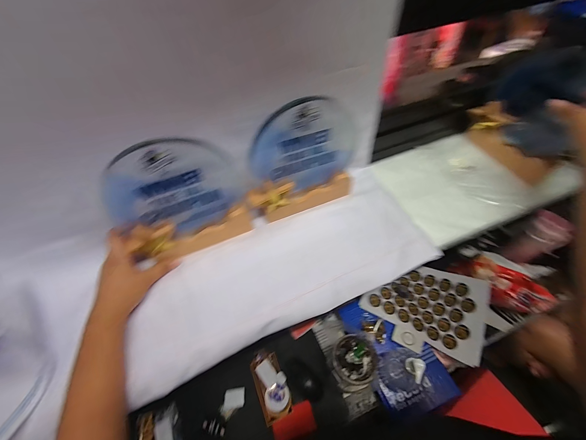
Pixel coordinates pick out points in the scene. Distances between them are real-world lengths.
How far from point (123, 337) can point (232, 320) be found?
0.14 metres

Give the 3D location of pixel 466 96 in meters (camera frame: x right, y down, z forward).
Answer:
(0.365, -0.261, 0.531)

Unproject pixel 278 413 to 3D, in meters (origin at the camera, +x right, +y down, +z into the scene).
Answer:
(-0.036, 0.471, 0.613)

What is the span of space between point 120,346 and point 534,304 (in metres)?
0.89

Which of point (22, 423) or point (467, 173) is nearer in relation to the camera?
point (22, 423)

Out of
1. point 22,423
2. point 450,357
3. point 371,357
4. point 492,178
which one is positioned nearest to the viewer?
point 22,423

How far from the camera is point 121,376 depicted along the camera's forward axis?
0.31 metres

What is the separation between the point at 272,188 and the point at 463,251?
2.402 feet

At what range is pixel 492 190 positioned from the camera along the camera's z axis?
0.48m

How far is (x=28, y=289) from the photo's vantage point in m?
0.37

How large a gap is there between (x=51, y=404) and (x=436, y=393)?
72.6 cm

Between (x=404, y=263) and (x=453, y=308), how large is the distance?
0.43m

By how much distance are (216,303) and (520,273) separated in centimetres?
76.5

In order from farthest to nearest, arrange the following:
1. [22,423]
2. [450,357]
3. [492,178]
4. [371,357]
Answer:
1. [450,357]
2. [371,357]
3. [492,178]
4. [22,423]

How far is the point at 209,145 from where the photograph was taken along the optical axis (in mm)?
339

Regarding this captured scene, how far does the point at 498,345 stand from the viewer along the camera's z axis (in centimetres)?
106.5

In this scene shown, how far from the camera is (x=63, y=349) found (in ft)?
1.13

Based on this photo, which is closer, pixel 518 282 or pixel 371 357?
pixel 371 357

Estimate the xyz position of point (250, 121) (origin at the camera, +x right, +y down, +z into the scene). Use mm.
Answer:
(-63, -146, 373)

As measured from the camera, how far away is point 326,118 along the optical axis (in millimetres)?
369

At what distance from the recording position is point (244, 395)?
64.1cm

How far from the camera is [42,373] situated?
0.32m
